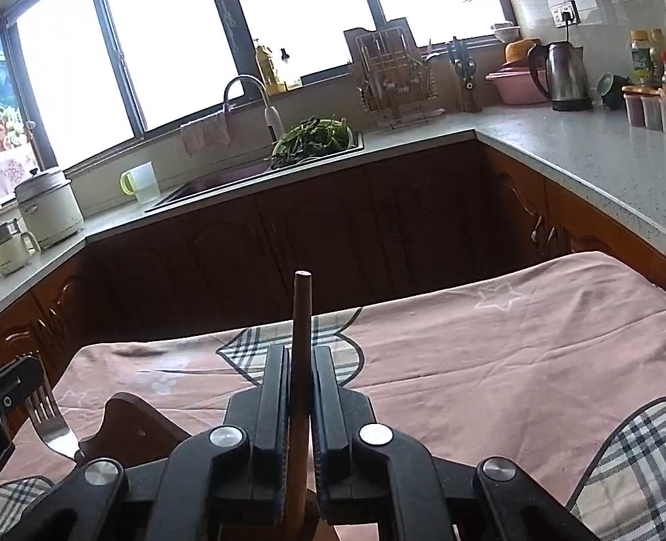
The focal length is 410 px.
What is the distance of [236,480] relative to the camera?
70mm

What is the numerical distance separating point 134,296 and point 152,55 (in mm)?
1272

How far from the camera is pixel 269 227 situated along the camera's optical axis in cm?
129.4

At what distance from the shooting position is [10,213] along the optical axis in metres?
1.312

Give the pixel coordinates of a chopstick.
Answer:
(302, 321)

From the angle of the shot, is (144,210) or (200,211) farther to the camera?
(144,210)

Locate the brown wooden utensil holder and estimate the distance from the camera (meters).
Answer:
(137, 417), 0.139 meters

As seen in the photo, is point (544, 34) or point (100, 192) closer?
point (544, 34)

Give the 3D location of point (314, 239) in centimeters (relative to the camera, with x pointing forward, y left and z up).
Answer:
(130.7, 5.9, 9.9)

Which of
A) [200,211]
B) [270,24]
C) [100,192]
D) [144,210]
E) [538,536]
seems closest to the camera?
[538,536]

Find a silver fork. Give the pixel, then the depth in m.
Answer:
(48, 421), 0.170 m

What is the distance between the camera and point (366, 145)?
128.2 centimetres

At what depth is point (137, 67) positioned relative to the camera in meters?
1.769

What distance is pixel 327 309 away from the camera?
142.2cm

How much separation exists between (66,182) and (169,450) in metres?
1.763

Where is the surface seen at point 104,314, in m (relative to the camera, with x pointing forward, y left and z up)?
(1.386, 0.880, -0.180)

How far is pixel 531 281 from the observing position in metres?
0.449

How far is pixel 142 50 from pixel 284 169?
1.250 meters

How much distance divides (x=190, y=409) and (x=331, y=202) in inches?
36.50

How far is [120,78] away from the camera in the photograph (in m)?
1.765
